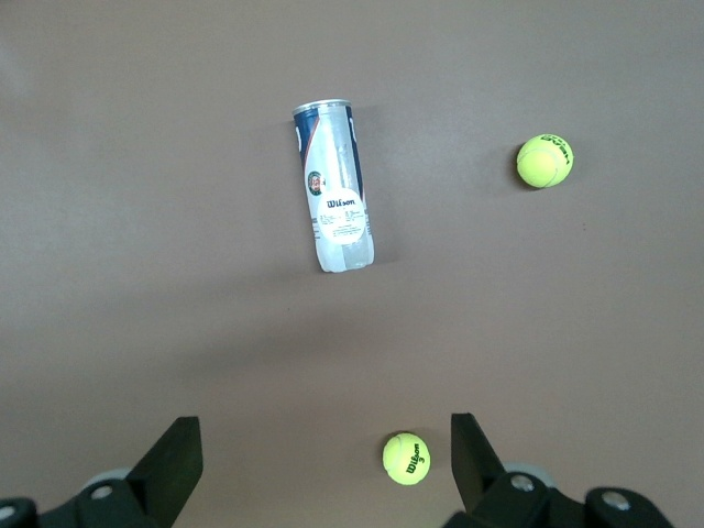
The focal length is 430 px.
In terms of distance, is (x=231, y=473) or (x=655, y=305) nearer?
(x=655, y=305)

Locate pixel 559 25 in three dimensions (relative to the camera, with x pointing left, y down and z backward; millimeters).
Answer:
(-268, -314, -551)

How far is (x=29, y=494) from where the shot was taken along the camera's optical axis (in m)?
0.682

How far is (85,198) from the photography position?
1.987ft

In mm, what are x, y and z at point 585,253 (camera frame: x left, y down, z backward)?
(-325, -17, -595)

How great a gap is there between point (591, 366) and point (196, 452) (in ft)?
2.057

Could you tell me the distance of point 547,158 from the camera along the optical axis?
20.52 inches

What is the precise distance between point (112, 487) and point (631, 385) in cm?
70.8

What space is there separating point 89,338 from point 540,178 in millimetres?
681

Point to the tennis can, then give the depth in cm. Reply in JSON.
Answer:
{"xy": [339, 187], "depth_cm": 52.3}

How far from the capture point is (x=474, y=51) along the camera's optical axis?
0.560 m

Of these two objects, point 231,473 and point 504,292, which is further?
point 231,473

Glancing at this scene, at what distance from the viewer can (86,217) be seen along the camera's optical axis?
0.610 m

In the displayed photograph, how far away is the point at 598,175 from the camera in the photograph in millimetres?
578

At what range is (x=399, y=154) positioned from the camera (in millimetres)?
584

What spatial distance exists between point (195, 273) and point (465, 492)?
0.559 m

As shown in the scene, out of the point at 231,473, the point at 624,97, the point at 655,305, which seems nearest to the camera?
the point at 624,97

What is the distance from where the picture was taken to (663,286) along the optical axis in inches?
23.53
